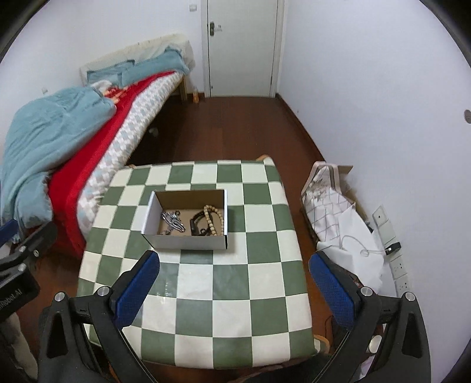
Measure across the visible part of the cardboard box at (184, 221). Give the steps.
Physical size ≈ 13.8 cm
Endpoints: (184, 190), (184, 249)
Size in pixels = 249 - 190 = 59 px
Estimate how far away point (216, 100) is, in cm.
203.8
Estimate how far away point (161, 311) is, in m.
0.304
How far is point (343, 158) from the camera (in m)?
0.963
